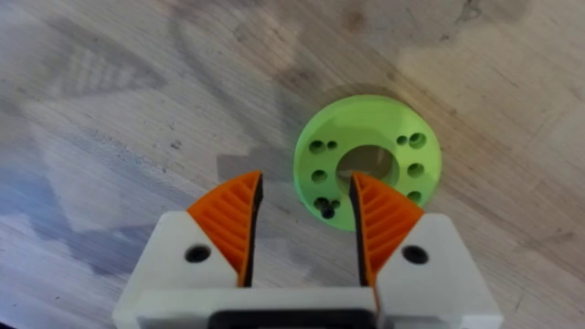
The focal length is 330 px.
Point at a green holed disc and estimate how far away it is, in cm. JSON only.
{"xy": [366, 119], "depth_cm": 18.6}
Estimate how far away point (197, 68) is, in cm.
19.7
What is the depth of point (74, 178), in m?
0.23
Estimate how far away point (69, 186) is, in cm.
23.6
